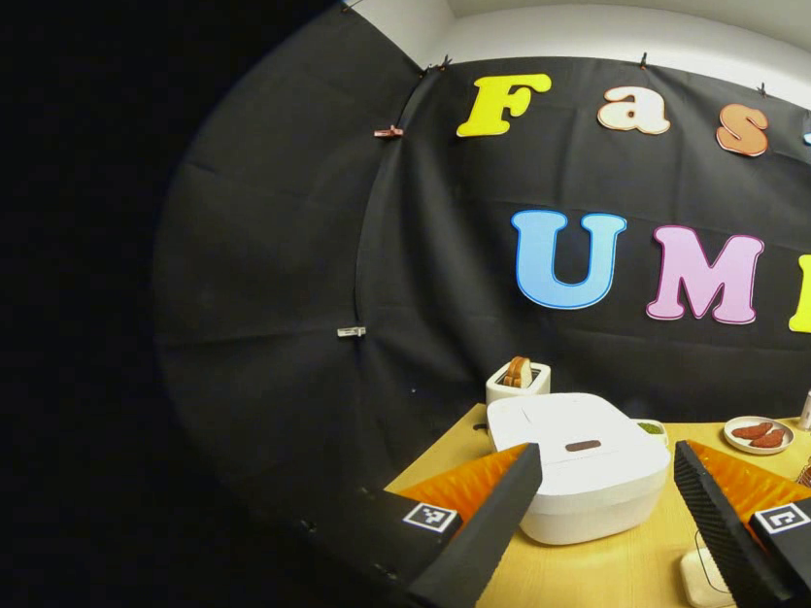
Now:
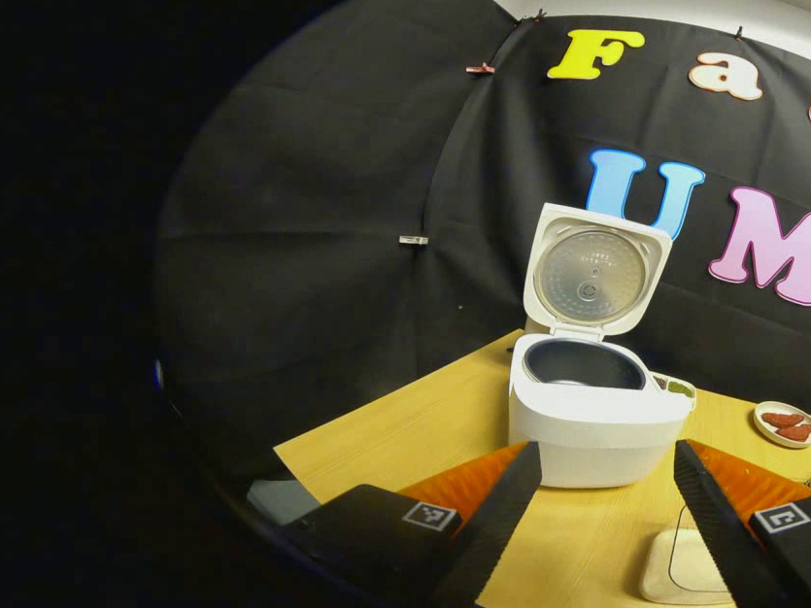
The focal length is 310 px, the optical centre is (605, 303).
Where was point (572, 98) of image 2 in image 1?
[484, 158]
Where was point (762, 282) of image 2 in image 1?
[699, 312]
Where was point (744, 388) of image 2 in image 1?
[708, 412]
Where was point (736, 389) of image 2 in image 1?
[701, 415]
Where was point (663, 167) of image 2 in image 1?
[585, 220]
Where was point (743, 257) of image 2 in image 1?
[677, 294]
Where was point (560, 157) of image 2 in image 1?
[482, 225]
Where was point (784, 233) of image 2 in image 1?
[710, 262]
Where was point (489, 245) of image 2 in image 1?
[427, 325]
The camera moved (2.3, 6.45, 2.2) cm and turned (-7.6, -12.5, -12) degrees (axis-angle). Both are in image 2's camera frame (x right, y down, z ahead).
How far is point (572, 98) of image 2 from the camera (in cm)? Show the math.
In image 1: (484, 158)
Lens distortion: too large to triangulate
Depth ~ 76.5 cm
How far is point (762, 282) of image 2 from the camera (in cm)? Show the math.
In image 1: (699, 312)
Lens distortion: too large to triangulate
Depth ~ 80.2 cm
